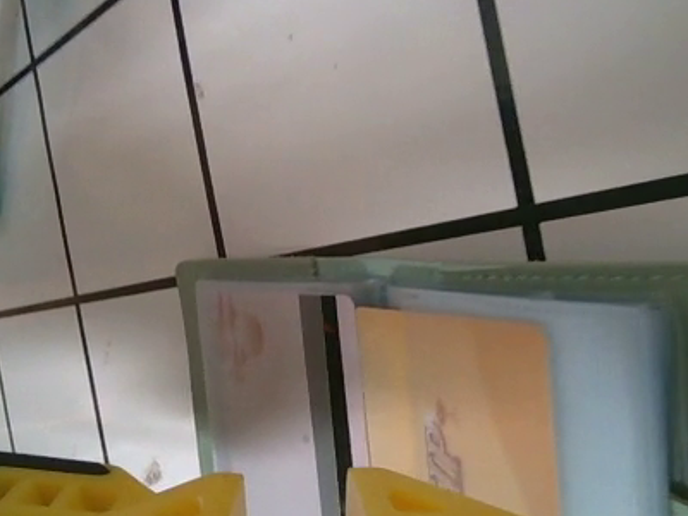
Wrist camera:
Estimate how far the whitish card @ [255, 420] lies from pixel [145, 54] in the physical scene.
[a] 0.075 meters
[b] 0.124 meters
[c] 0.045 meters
b
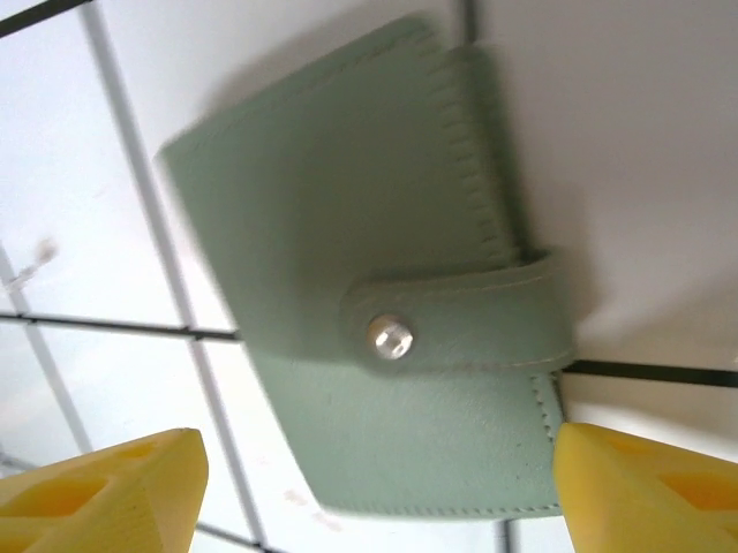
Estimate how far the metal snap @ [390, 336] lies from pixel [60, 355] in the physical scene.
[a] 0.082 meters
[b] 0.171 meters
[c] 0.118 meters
b
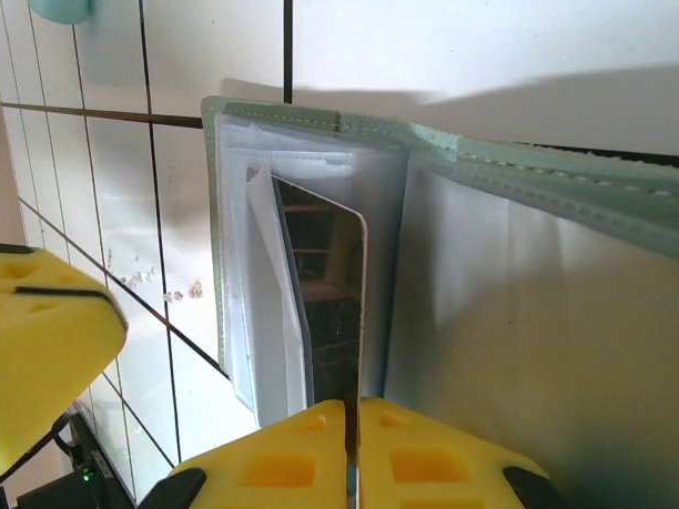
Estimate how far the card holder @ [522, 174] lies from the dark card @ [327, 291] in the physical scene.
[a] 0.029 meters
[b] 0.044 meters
b
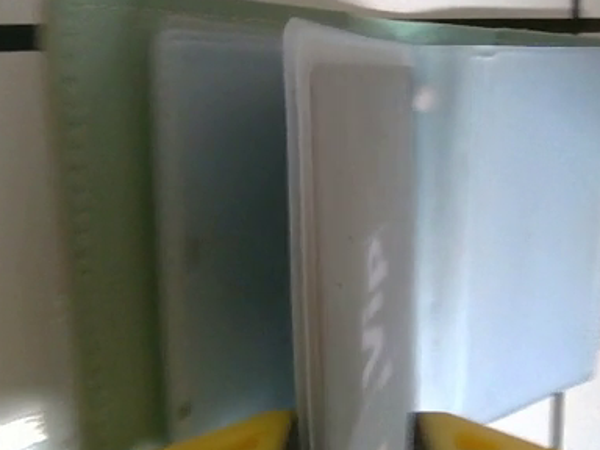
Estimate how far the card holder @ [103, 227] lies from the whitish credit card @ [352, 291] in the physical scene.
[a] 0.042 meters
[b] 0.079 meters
a
